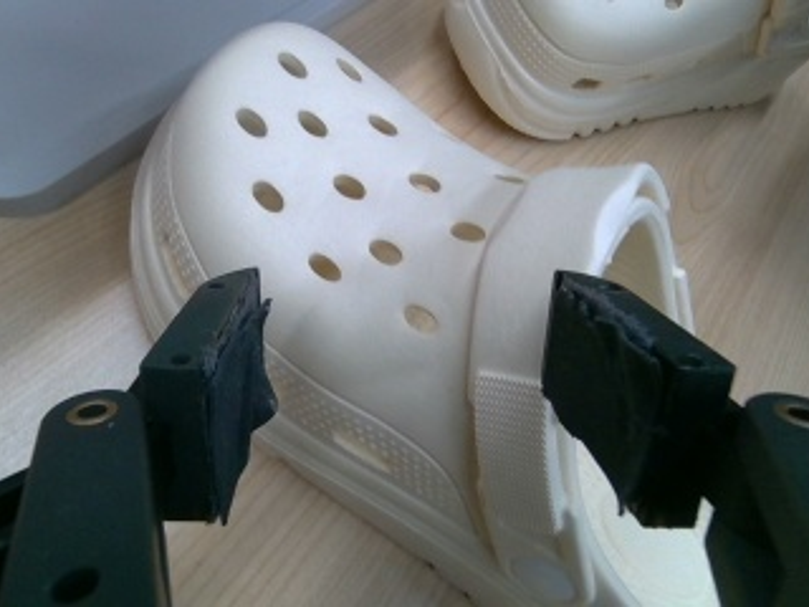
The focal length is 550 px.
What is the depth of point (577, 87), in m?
0.25
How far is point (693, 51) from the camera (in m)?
0.26
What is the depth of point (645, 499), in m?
0.08
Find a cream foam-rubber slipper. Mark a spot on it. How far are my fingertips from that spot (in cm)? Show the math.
Where the fingertips would meet: pixel (400, 313), depth ≈ 11.2 cm
Cream foam-rubber slipper: pixel (304, 183), depth ≈ 14.8 cm
Forward = object depth - fingertip depth = 14.8 - 11.2 = 3.6 cm
Right of the fingertips ≈ -2.2 cm
Down from the fingertips ≈ -3.4 cm
Total distance = √(forward² + right² + down²) = √(3.6² + (-2.2)² + (-3.4)²) = 5.4 cm
